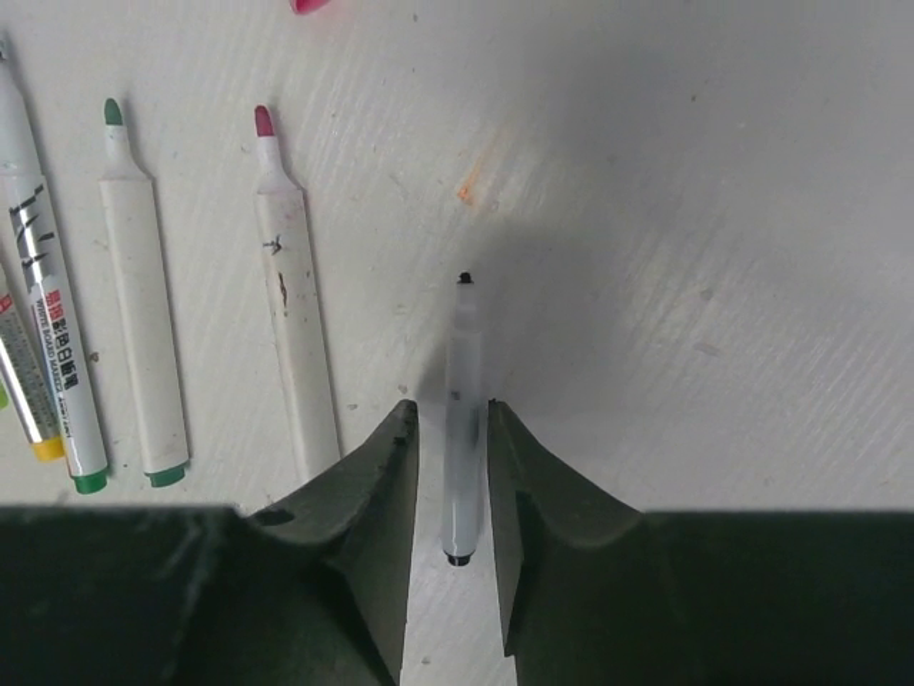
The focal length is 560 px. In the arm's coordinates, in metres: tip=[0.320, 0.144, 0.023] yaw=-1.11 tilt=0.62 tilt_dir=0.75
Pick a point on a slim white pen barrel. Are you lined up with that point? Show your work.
Slim white pen barrel: pixel (26, 192)
Going straight down, the gripper lands at: (455, 409)
Gap right in the picture ≈ -0.120 m
Gap up in the picture ≈ 0.056 m
Picture right, in the arm's axes = (cos(yaw), sin(yaw)) = (cos(-1.11), sin(-1.11)) = (0.445, -0.896)
Picture up, in the arm's axes = (-sin(yaw), cos(yaw)) = (0.896, 0.445)
Move = gap right · picture right + gap up · picture up = -0.120 · (0.445, -0.896) + 0.056 · (0.896, 0.445) = (-0.003, 0.132) m
Target = tip + move = (0.320, 0.144) + (-0.003, 0.132) = (0.317, 0.276) m
Length of the move = √((-0.003)² + 0.132²) = 0.132 m
Lined up (within 0.02 m)? 0.132 ≥ 0.02, so no
